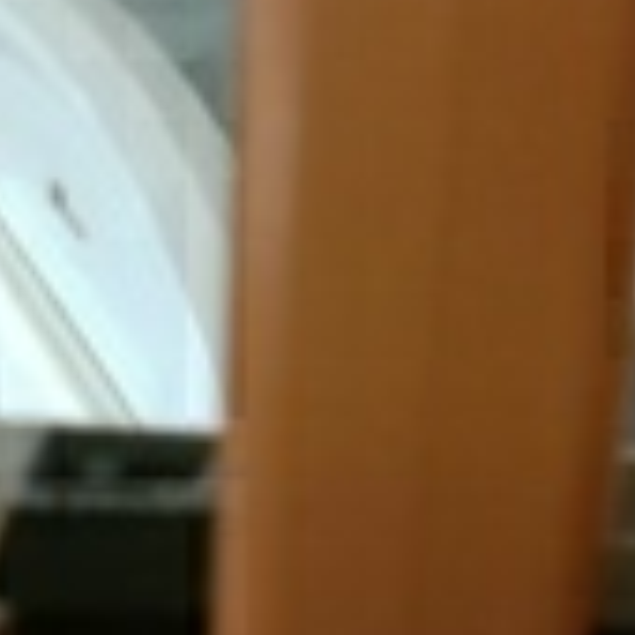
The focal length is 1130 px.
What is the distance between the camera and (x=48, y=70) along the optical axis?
0.189 meters

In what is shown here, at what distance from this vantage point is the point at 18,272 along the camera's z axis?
226 millimetres

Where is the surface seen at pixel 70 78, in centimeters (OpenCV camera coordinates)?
(-4.0, -3.9, 18.6)

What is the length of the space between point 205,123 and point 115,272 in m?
0.035

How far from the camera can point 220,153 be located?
0.179m

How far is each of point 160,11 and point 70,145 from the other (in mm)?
142

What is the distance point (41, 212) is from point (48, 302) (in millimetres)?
18

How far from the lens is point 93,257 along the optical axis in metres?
0.209

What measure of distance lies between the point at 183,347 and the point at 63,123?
54 mm

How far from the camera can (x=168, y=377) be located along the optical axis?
19.1 cm

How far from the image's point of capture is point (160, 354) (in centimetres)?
19.3

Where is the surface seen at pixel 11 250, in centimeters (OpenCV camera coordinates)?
(-6.2, -1.4, 23.1)

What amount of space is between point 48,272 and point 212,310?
0.234 ft

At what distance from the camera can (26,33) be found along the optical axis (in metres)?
0.197

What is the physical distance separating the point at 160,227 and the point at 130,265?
1.13 inches

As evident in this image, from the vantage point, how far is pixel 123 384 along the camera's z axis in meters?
0.205

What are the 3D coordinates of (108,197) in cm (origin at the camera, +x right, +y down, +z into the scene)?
(-3.7, -2.1, 20.1)

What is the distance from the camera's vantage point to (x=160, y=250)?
0.169 metres
